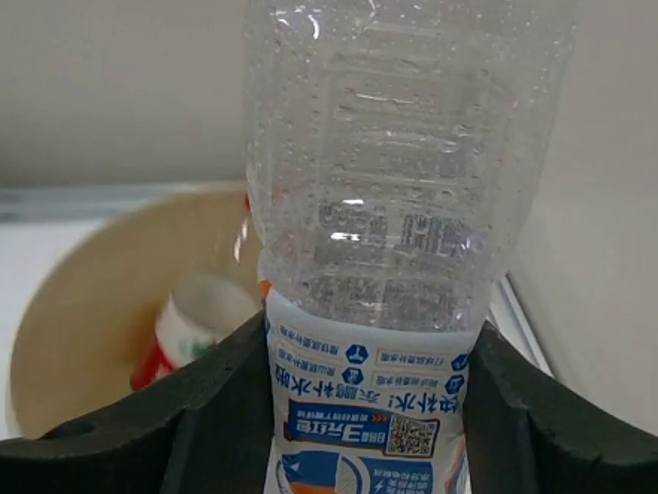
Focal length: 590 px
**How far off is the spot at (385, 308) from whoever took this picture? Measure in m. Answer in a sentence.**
The range from the camera to the spot at (385, 308) is 0.122 m.

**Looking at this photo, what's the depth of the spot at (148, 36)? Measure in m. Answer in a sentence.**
The photo places the spot at (148, 36) at a depth of 0.627 m.

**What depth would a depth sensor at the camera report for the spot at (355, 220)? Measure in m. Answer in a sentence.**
Along the camera's viewing axis, the spot at (355, 220) is 0.127 m out.

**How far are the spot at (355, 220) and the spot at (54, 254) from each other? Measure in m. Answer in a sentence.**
Going straight from the spot at (355, 220) to the spot at (54, 254) covers 0.613 m.

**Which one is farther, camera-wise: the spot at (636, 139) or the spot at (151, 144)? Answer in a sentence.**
Of the two, the spot at (636, 139) and the spot at (151, 144), the farther is the spot at (151, 144).

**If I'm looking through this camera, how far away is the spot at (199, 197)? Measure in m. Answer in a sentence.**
The estimated depth of the spot at (199, 197) from the camera is 0.393 m.

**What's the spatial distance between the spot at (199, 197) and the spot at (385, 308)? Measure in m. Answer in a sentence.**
The estimated distance from the spot at (385, 308) to the spot at (199, 197) is 0.291 m.

